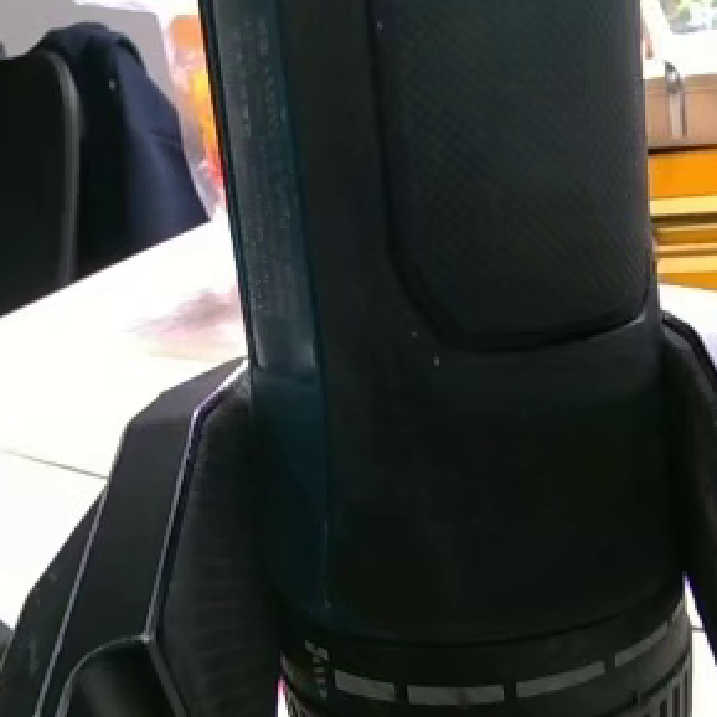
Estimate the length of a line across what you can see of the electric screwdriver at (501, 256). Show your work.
Real size ≈ 3.2 cm
Edges: (241, 277), (652, 244)
Apparent size = sqrt((652 - 241)^2 + (277 - 244)^2) = 412 px
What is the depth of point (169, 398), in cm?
8.6
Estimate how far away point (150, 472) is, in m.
0.076
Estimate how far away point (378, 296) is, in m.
0.071
